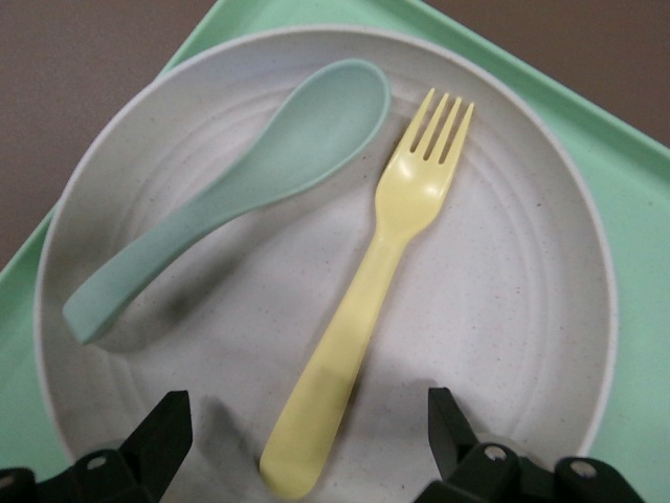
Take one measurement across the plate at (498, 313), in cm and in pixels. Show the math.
Physical span ~ 20.7 cm
Edge pixels: (41, 263), (610, 263)
Apparent span = 610 - 41 = 569 px
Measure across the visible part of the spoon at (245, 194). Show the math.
Physical span ~ 14.8 cm
Edge pixels: (83, 343), (381, 71)
Apparent span = sqrt((381 - 83)**2 + (343 - 71)**2) = 403 px
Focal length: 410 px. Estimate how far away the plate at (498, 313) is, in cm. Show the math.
Depth = focal length * physical span / apparent span = 410 * 20.7 / 569 = 14.9 cm
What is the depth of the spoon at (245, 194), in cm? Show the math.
Depth = focal length * physical span / apparent span = 410 * 14.8 / 403 = 15.1 cm
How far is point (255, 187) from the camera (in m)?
0.158
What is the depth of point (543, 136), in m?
0.143
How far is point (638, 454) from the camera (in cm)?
14.8
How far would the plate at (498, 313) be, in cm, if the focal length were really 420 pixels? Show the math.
Depth = focal length * physical span / apparent span = 420 * 20.7 / 569 = 15.3 cm
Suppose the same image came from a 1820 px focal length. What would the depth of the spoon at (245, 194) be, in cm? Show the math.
Depth = focal length * physical span / apparent span = 1820 * 14.8 / 403 = 66.8 cm
